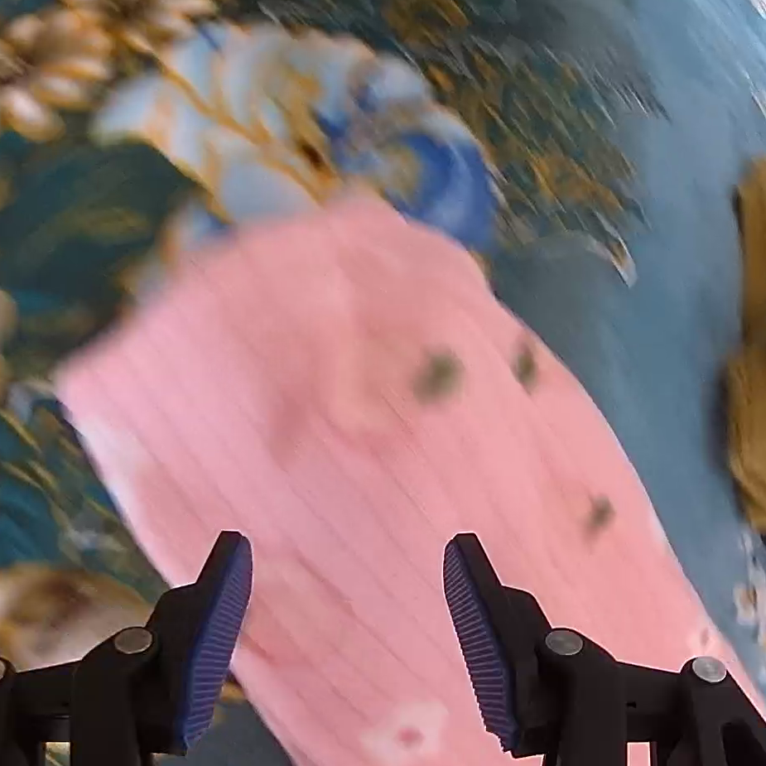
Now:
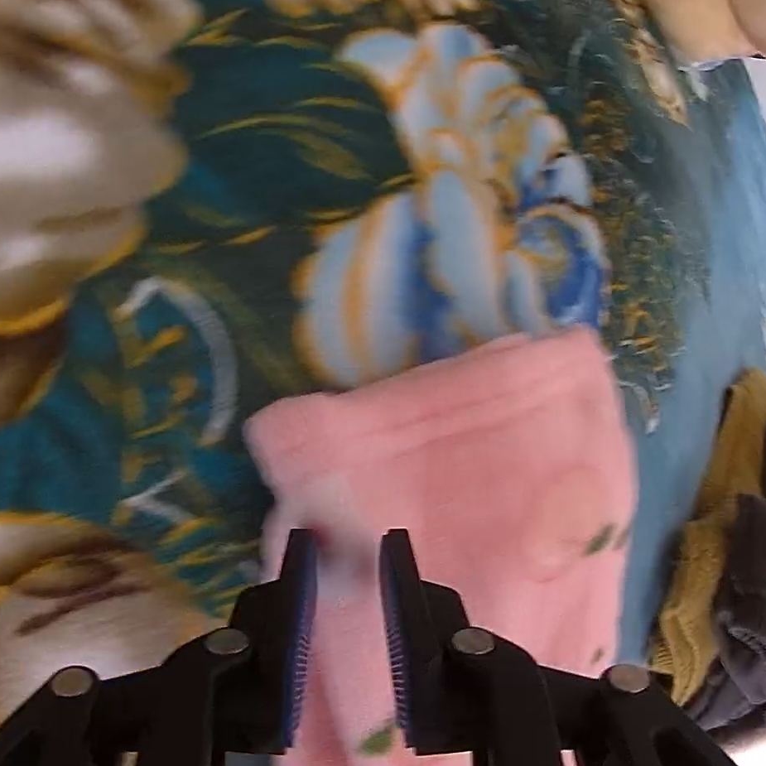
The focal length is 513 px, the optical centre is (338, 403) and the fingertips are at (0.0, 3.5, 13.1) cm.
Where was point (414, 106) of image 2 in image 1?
[180, 130]
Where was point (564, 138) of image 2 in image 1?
[372, 53]
